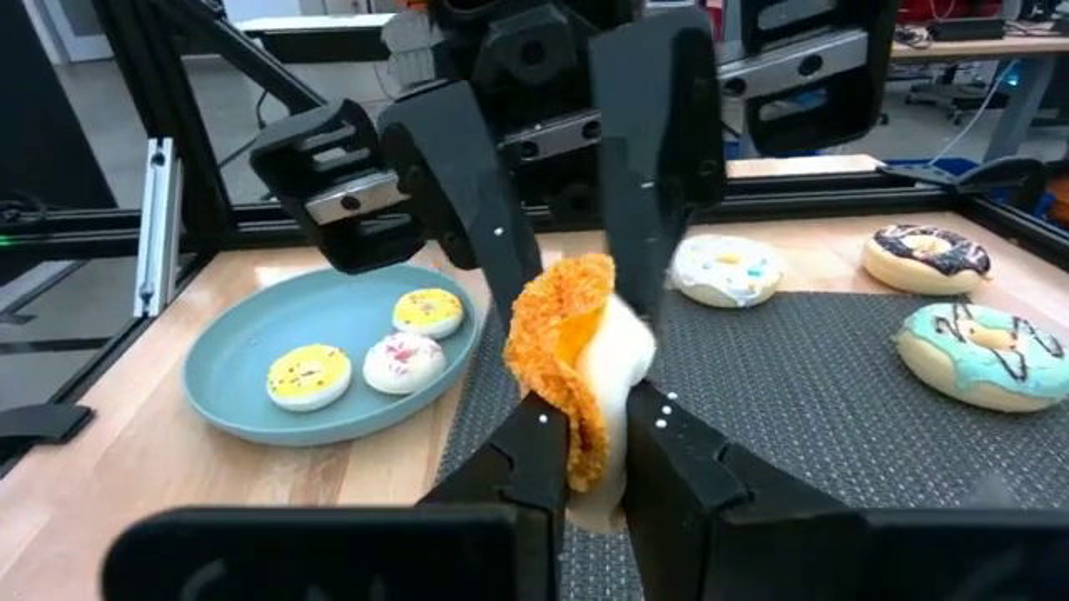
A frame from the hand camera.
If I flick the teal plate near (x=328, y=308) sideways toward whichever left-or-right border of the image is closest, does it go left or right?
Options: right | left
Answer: left
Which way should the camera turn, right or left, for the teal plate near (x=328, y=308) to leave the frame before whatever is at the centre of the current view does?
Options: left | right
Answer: right
